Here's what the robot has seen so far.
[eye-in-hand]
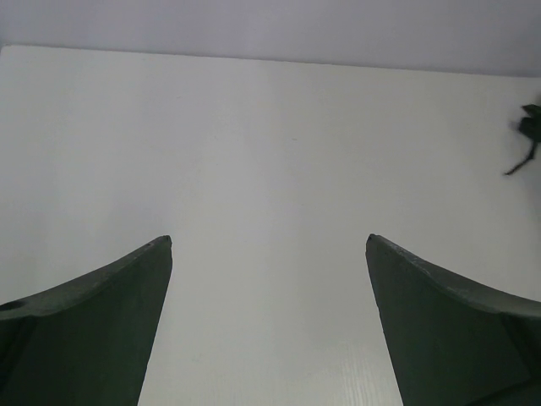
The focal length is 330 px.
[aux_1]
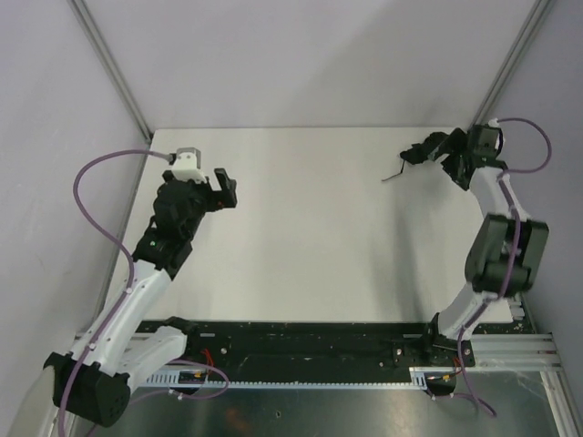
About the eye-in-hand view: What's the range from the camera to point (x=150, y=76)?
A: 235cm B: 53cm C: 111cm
B: 53cm
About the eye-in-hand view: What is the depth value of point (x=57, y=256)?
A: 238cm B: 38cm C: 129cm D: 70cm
B: 38cm
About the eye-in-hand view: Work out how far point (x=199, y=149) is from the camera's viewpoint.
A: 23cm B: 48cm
B: 48cm
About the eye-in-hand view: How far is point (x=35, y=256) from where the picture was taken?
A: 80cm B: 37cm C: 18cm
B: 37cm
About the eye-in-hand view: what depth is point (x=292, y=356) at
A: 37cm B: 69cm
A: 37cm
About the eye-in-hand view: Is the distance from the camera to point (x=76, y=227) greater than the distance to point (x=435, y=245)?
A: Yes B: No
B: No
